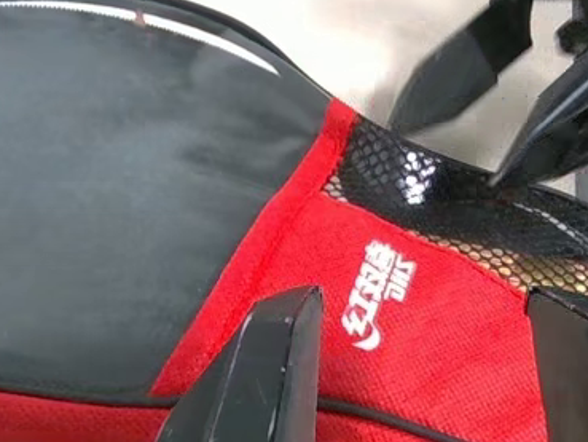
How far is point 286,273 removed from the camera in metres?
0.18

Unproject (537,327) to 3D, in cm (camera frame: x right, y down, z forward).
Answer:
(4.0, 1.8, 9.8)

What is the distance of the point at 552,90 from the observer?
0.17 m

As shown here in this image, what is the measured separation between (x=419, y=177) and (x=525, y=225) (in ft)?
0.14

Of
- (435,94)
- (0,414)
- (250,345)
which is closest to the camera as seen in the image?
(250,345)

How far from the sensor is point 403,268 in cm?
19.6

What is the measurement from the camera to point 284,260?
18.7 cm

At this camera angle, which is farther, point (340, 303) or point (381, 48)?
point (381, 48)

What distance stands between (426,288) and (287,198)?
0.170 feet

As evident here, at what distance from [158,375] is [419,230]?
99 millimetres

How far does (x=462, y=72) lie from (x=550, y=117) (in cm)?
6.1

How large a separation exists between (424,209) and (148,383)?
110 millimetres

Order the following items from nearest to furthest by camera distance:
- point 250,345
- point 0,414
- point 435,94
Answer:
point 250,345 < point 0,414 < point 435,94

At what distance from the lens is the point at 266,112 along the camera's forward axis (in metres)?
0.21

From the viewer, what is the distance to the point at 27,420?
0.14 m

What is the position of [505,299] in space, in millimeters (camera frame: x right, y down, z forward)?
(69, 26, 198)

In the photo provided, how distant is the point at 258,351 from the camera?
7.4 cm

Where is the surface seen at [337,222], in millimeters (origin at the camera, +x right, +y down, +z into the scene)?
(14, 1, 201)

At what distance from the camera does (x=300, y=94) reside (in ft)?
0.72

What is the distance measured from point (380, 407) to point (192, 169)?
9.0cm

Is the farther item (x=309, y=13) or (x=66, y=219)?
(x=309, y=13)

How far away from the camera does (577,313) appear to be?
0.263ft
